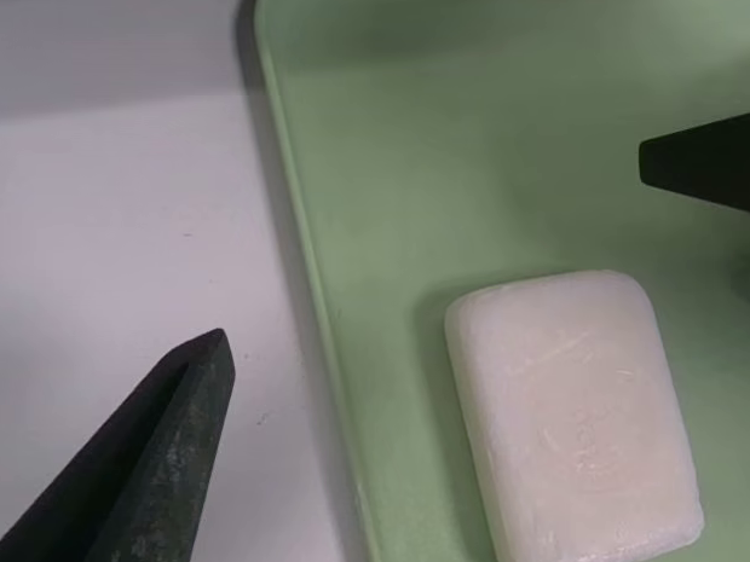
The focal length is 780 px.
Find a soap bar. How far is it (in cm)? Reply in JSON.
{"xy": [581, 446], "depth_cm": 21.9}
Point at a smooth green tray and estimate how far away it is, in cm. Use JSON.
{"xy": [478, 63], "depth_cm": 26.7}
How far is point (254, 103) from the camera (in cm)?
25.1
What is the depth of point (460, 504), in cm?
23.8
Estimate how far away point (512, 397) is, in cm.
21.9
